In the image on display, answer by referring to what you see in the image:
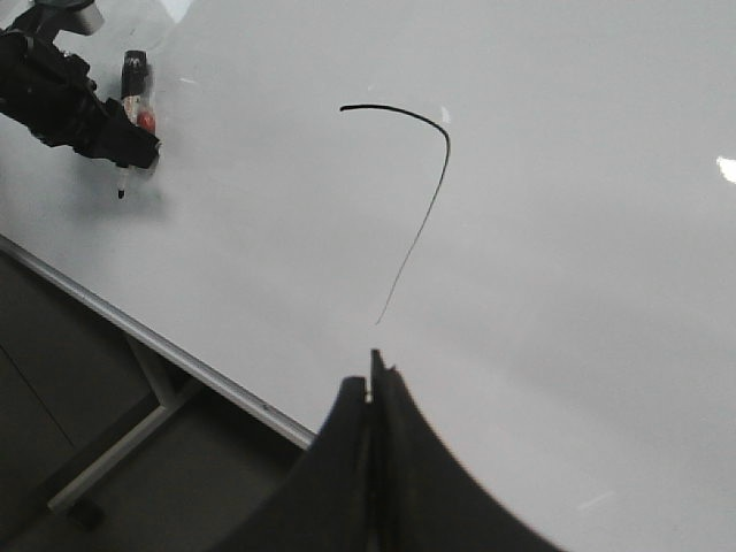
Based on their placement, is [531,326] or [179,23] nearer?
[531,326]

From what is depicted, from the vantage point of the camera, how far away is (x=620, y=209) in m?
0.33

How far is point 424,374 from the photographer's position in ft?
1.30

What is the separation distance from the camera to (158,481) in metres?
1.21

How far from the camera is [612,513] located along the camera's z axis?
1.081 feet

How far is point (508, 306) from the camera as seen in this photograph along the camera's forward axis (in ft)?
1.21

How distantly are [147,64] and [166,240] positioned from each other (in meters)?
0.17

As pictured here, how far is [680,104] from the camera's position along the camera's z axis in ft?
1.01

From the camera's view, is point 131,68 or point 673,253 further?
point 131,68

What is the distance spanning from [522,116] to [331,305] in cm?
20.0

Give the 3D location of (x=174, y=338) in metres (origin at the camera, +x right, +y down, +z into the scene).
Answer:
(-0.180, 0.072, 0.537)

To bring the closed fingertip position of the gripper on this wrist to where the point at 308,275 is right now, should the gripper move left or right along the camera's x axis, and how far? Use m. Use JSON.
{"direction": "left", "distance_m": 0.049}

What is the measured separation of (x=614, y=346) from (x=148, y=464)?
116.0 centimetres

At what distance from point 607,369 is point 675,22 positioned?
19.5cm

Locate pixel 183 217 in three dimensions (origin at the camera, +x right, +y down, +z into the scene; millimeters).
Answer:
(-171, -42, 538)

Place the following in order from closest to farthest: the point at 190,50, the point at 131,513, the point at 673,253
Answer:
the point at 673,253
the point at 190,50
the point at 131,513

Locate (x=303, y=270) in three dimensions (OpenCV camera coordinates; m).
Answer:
(-0.051, 0.007, 0.466)

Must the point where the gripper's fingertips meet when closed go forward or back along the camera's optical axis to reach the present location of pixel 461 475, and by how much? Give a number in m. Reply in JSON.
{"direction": "back", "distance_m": 0.040}

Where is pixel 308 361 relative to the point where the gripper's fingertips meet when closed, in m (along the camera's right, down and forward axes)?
(-0.048, 0.048, 0.341)

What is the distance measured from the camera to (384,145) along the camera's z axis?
1.381ft

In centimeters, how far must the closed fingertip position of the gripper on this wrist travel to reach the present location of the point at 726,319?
25.8

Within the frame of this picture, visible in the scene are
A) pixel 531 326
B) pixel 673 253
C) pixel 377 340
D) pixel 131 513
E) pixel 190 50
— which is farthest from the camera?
pixel 131 513

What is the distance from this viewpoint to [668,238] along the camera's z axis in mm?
312

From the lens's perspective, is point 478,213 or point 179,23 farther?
point 179,23

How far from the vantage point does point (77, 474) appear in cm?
120.4

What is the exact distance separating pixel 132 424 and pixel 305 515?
1.33 meters

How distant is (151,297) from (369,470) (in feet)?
1.70
